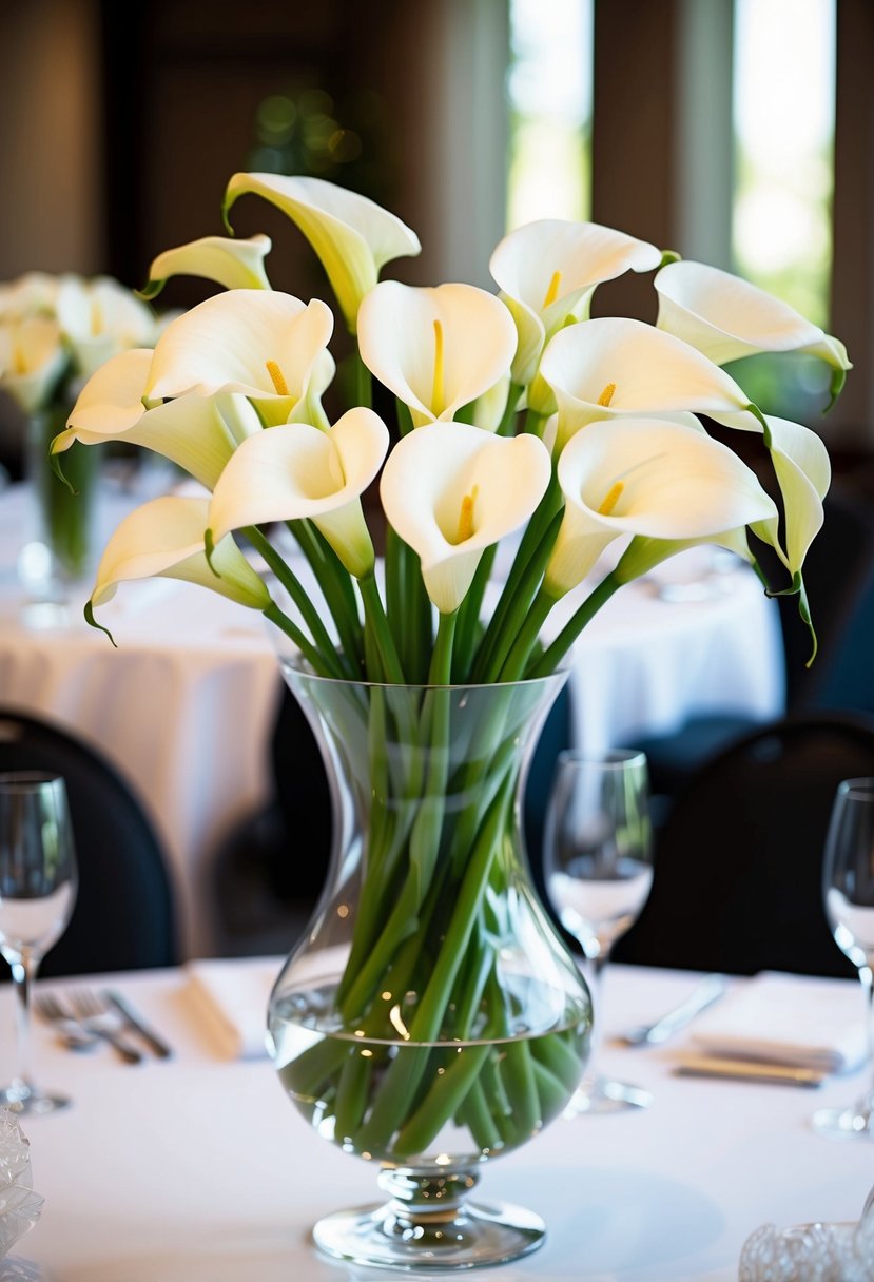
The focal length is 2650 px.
As for the vase stem foot and the folded napkin seen at x=789, y=1023, the farther away is the folded napkin.
From the image, the width of the calla lily bouquet seen at x=422, y=612 is estimated at 1.6 feet.
The longest measurement of the vase stem foot is around 0.4 feet.
